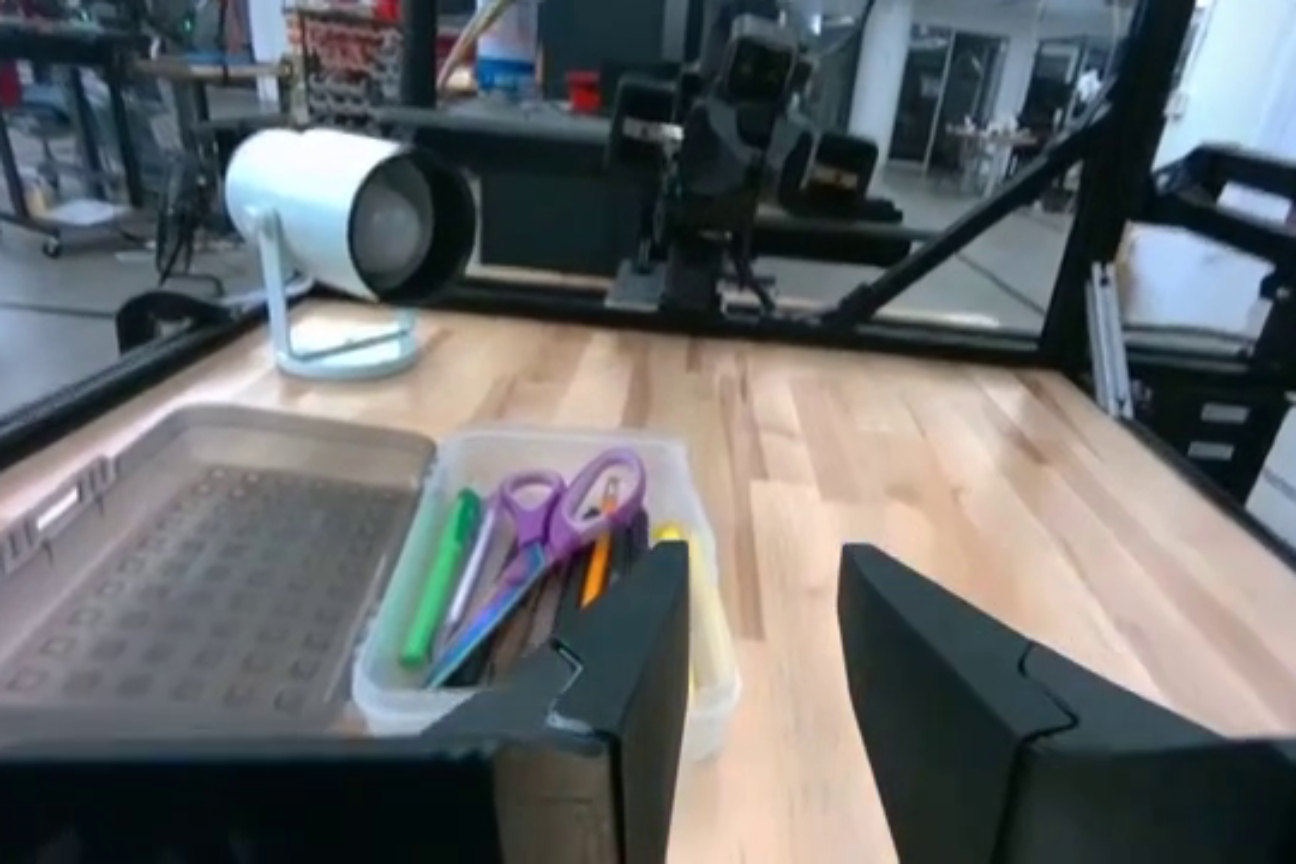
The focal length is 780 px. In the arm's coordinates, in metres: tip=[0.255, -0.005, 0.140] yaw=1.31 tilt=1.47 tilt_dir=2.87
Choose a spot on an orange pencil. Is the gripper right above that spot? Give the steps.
Orange pencil: pixel (601, 560)
Going straight down, the gripper lands: below the image
Error right in the image ≈ -0.040 m
Error up in the image ≈ 0.209 m
Image right, in the arm's axes = (cos(yaw), sin(yaw)) = (cos(1.31), sin(1.31)) = (0.258, 0.966)
Image up, in the arm's axes = (-sin(yaw), cos(yaw)) = (-0.966, 0.258)
Move = error right * image right + error up * image up = -0.040 * (0.258, 0.966) + 0.209 * (-0.966, 0.258) = (-0.212, 0.015) m
Goal = tip + move = (0.255, -0.005) + (-0.212, 0.015) = (0.043, 0.010) m
Length of the move = sqrt((-0.212)^2 + 0.015^2) = 0.213 m
Lined up (within 0.02 m)? 0.213 >= 0.02, so no
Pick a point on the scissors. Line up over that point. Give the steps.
Scissors: pixel (558, 529)
Going straight down, the gripper lands: below the image
Error right in the image ≈ -0.063 m
Error up in the image ≈ 0.225 m
Image right, in the arm's axes = (cos(yaw), sin(yaw)) = (cos(1.31), sin(1.31)) = (0.258, 0.966)
Image up, in the arm's axes = (-sin(yaw), cos(yaw)) = (-0.966, 0.258)
Move = error right * image right + error up * image up = -0.063 * (0.258, 0.966) + 0.225 * (-0.966, 0.258) = (-0.234, -0.003) m
Goal = tip + move = (0.255, -0.005) + (-0.234, -0.003) = (0.021, -0.008) m
Length of the move = sqrt((-0.234)^2 + (-0.003)^2) = 0.234 m
Lined up before the move (within 0.02 m)? 0.234 >= 0.02, so no
